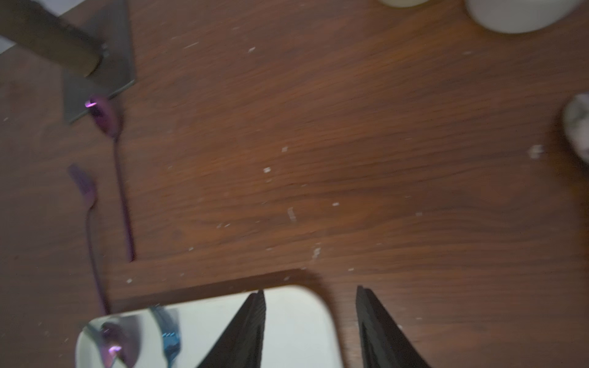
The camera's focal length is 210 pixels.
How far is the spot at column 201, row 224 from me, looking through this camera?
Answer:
Around 233 millimeters.
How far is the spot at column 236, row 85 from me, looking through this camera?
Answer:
Around 238 millimeters.
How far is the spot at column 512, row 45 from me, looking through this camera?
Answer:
Around 161 millimeters.
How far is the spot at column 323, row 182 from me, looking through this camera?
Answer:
Around 197 millimeters.
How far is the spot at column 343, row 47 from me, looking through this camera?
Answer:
Around 202 millimeters.
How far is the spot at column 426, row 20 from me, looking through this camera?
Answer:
Around 182 millimeters.
